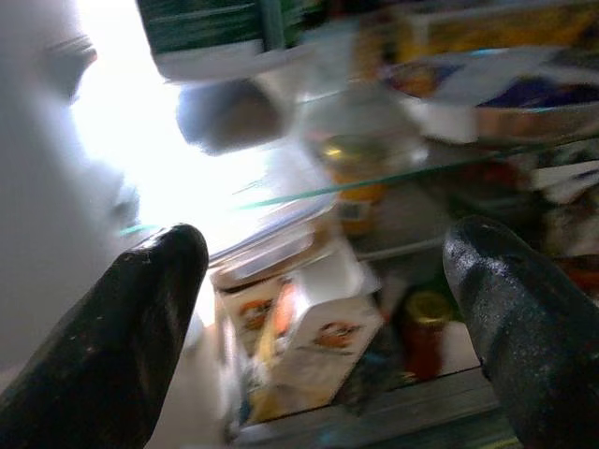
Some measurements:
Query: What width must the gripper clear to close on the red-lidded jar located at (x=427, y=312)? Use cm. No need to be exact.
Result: about 4 centimetres
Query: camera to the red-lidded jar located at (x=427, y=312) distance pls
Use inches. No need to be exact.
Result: about 14 inches
